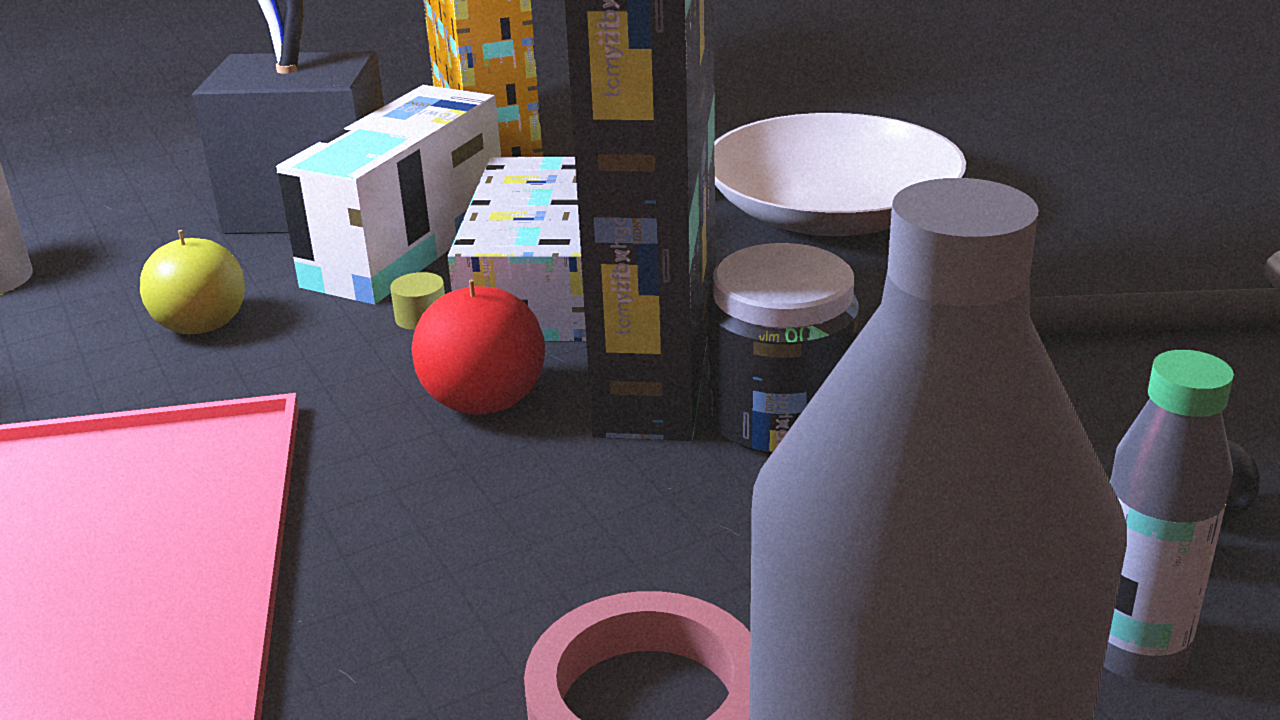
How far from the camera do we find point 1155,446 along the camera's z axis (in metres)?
0.537

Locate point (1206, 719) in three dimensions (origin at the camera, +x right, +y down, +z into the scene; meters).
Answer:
(0.241, 0.153, 0.566)

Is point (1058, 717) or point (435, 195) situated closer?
point (1058, 717)

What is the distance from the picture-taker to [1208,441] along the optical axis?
530 mm

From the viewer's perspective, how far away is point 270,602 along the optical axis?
639 mm

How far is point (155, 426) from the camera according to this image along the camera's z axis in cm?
78.6

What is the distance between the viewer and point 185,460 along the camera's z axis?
0.755 m

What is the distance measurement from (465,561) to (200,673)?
0.137 m

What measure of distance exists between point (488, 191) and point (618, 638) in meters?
0.407

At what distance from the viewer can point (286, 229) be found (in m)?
1.016

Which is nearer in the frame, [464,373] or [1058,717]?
[1058,717]

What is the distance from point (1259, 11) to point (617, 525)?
108.8 centimetres

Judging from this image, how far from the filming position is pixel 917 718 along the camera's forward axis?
297mm

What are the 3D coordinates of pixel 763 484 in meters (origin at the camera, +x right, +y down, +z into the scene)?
(0.030, 0.030, 0.322)

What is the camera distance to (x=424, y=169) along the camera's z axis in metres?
0.934

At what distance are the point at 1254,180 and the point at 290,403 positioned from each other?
752 millimetres

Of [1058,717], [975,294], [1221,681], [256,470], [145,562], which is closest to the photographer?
[975,294]
